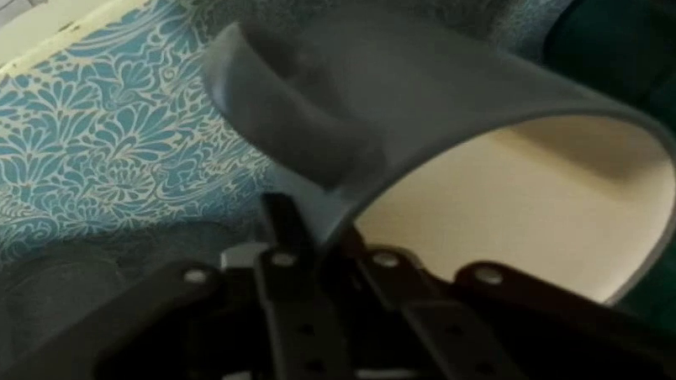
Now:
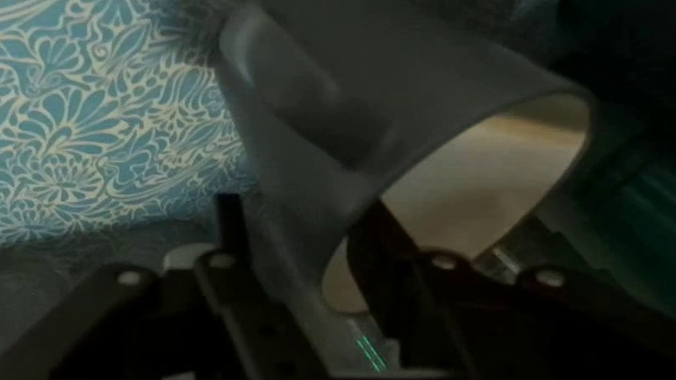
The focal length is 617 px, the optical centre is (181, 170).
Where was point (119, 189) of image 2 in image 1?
[166, 192]
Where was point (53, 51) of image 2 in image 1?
[132, 73]
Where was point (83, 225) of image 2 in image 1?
[132, 223]
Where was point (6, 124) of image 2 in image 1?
[85, 133]
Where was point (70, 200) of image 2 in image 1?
[125, 200]
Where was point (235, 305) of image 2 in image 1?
on the gripper
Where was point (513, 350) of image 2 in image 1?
on the gripper
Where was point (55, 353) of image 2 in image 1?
on the gripper
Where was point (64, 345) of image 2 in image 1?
on the gripper
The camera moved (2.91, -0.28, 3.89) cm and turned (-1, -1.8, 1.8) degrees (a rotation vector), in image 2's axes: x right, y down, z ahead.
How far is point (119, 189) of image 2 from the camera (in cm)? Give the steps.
Match in image 1: (166, 192)
Lens distortion: small
Without the rotation = (166, 192) rotated by (1, 1.8, -1.8) degrees = (186, 181)
Parallax in x = 186 - 119 = 67 px
Pixels from centre = 186 - 181 = 5 px
Depth = (focal length · move right - pixels from centre · move ahead) / parallax = (617 · 2.91 - 5 · 3.89) / 67 = (1795.47 - 19.45) / 67 = 1776.02 / 67 = 26.5 cm
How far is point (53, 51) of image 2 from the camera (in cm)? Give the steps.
Match in image 1: (132, 73)
Lens distortion: small
Without the rotation = (132, 73) rotated by (1, 1.8, -1.8) degrees = (148, 63)
Parallax in x = 148 - 53 = 95 px
Pixels from centre = 148 - 181 = -33 px
Depth = (focal length · move right - pixels from centre · move ahead) / parallax = (617 · 2.91 - (-33) · 3.89) / 95 = (1795.47 - (-128.37)) / 95 = 1923.84 / 95 = 20.3 cm
